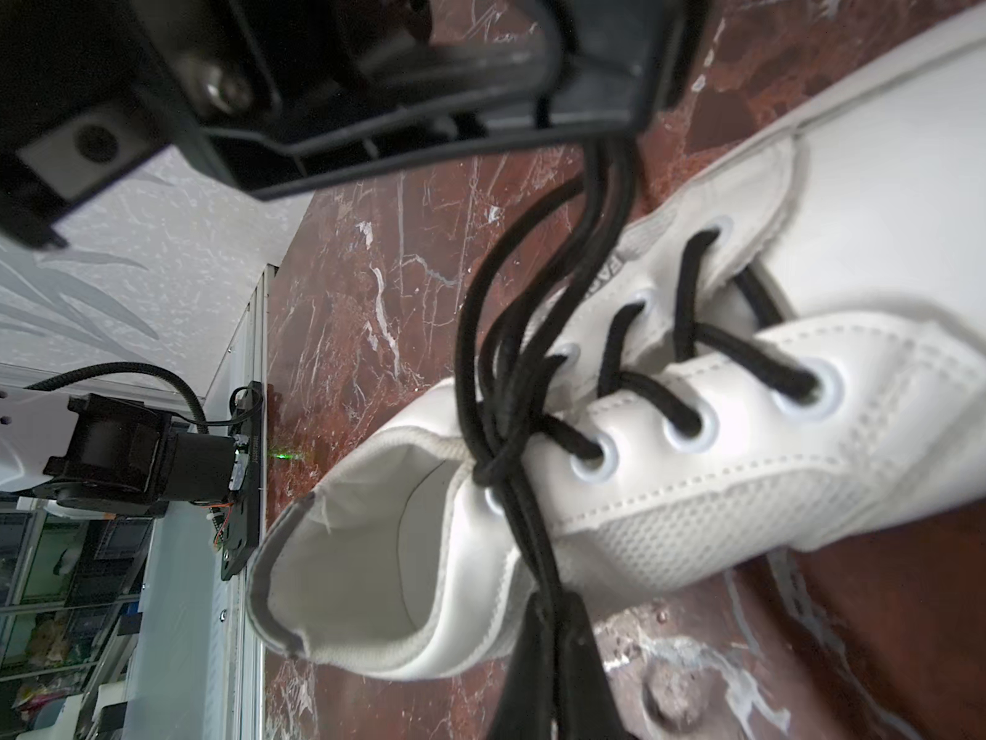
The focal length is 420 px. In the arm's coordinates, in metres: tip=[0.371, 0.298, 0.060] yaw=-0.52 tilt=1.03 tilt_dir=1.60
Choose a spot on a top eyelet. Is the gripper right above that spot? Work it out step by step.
Top eyelet: at (496, 502)
Spot straight below the gripper: (545, 611)
Error right in the picture ~ 0.007 m (as if seen from straight overhead; perspective puts the point's pixel left of the landing spot)
Error up in the picture ~ 0.020 m
Picture right, in the arm's axes = (cos(yaw), sin(yaw)) = (cos(-0.52), sin(-0.52)) = (0.868, -0.497)
Picture up, in the arm's axes = (-sin(yaw), cos(yaw)) = (0.497, 0.868)
Move = error right * picture right + error up * picture up = 0.007 * (0.868, -0.497) + 0.020 * (0.497, 0.868) = (0.016, 0.014) m
New position = tip + move = (0.371, 0.298) + (0.016, 0.014) = (0.387, 0.312) m
Length of the move = sqrt(0.016**2 + 0.014**2) = 0.021 m
Lined up (within 0.02 m)? 0.021 >= 0.02, so no
